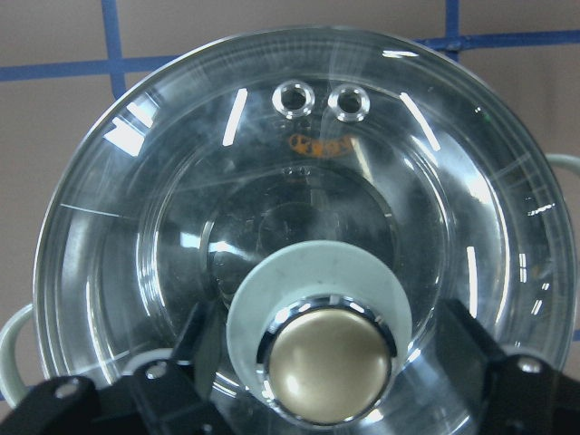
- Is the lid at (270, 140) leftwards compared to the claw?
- yes
